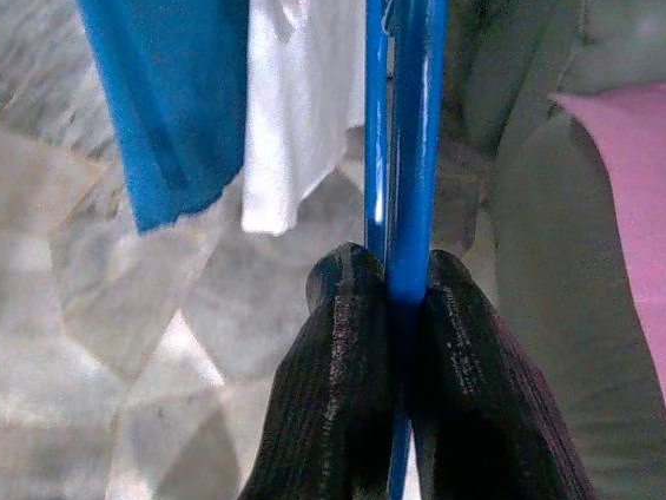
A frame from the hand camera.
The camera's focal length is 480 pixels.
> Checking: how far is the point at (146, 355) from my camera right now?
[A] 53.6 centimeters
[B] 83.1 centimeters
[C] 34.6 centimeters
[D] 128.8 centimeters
B
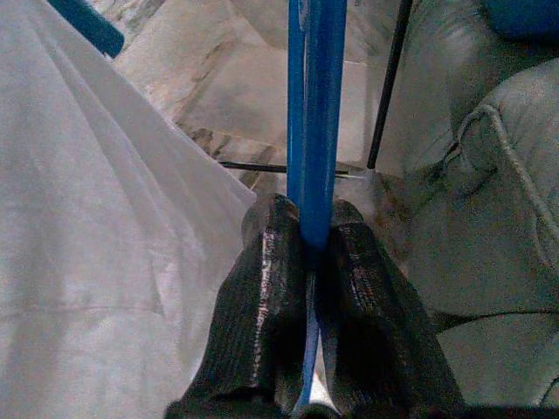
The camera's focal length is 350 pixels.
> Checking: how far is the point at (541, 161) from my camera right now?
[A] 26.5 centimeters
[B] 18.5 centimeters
A
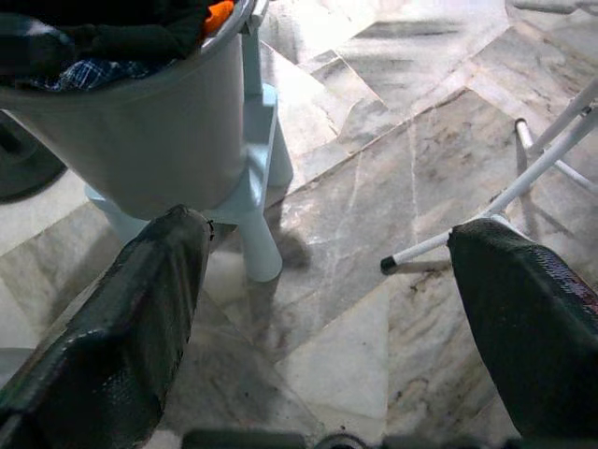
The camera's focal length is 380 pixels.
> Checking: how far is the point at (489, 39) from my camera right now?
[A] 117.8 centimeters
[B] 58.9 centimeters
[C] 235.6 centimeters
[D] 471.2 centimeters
A
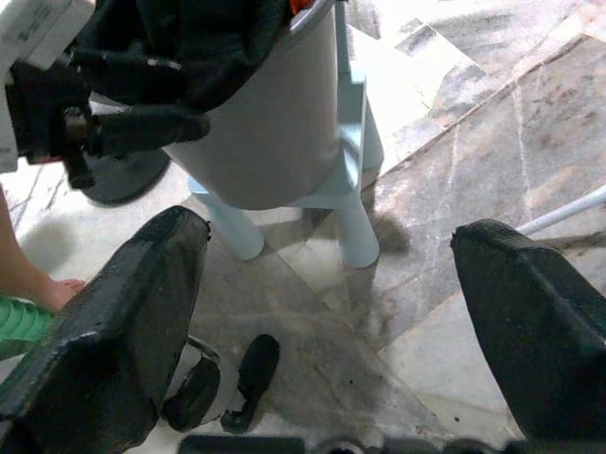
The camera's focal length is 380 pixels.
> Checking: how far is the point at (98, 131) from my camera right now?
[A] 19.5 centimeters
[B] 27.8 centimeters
A
